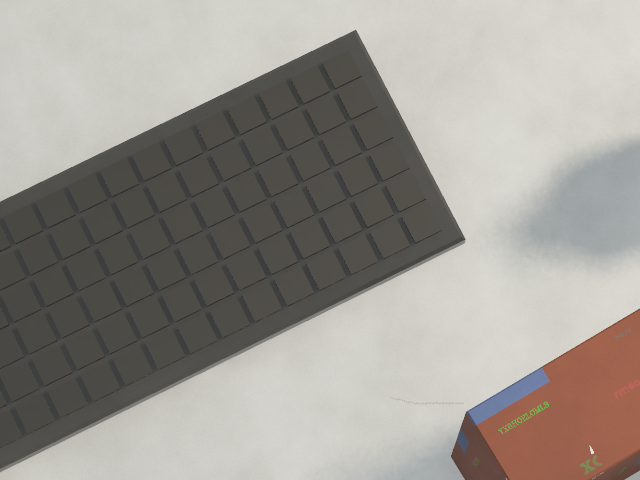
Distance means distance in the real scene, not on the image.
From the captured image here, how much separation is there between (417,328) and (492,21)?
176mm

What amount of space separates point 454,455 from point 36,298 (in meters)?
0.236

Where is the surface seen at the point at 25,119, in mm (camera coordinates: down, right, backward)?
(-65, -160, -1513)

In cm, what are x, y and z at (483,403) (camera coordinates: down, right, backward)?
(7.7, 7.7, -131.4)

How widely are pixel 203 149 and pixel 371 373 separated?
0.150 m

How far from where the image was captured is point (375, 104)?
149.6cm

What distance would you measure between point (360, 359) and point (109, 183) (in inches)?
6.44

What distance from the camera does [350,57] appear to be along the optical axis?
1.502 m

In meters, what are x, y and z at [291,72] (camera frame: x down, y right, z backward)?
(-0.090, -0.015, -1.503)

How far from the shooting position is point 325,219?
4.867ft

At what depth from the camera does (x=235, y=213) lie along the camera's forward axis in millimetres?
1487

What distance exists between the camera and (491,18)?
5.000 ft

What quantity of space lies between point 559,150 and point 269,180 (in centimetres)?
15.9

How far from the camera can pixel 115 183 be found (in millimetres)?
1488

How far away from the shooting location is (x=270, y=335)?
58.09 inches

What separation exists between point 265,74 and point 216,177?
0.207ft

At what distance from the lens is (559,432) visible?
131.1 centimetres

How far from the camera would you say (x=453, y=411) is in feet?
4.853
